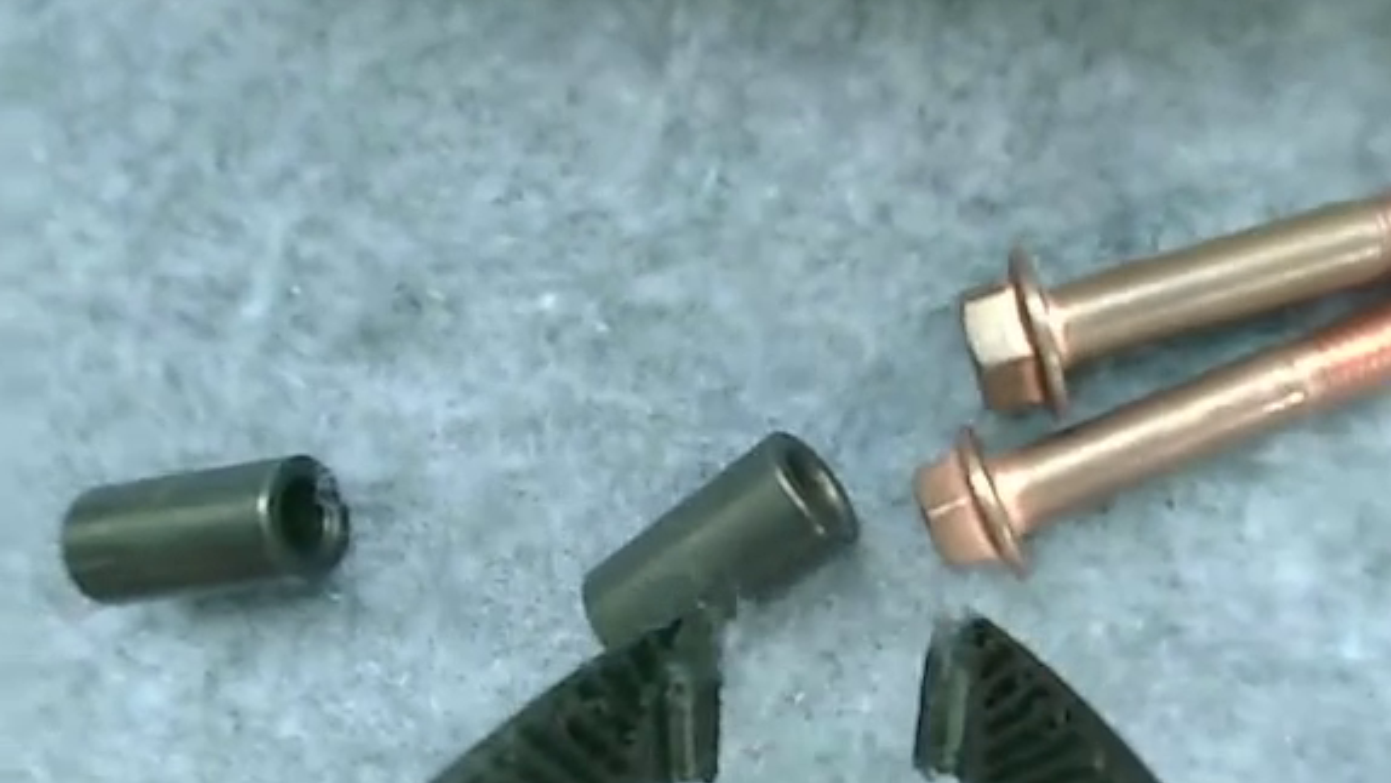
1. depth of the dark sleeve
Roughly is fine.
Approximately 5 in.
